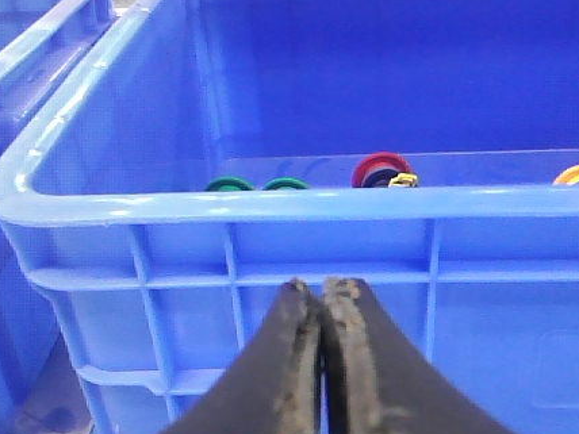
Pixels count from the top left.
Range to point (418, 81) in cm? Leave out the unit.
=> 48.3
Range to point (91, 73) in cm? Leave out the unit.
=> 28.9
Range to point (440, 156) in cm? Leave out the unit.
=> 51.2
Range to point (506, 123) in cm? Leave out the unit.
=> 49.9
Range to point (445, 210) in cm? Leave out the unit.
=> 19.5
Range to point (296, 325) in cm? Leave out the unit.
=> 9.5
